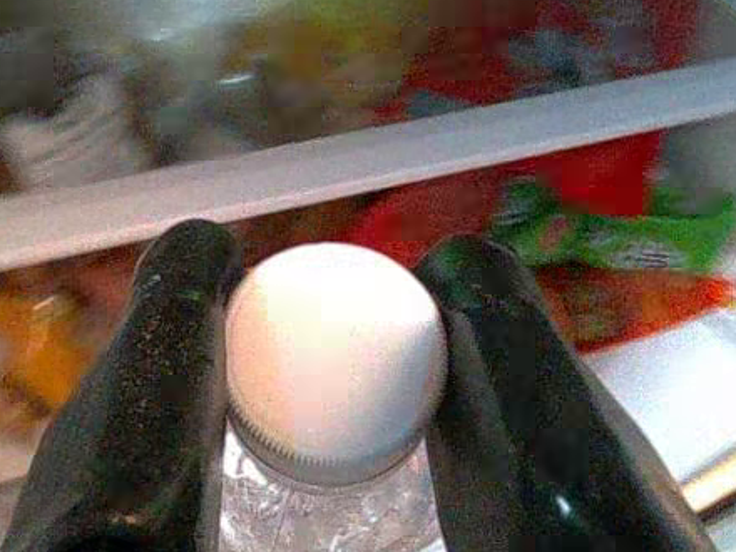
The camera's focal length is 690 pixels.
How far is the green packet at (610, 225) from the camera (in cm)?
44.0
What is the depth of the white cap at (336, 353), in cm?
8.3
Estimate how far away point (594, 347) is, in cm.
49.9
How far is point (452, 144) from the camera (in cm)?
34.9
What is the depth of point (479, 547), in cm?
7.1
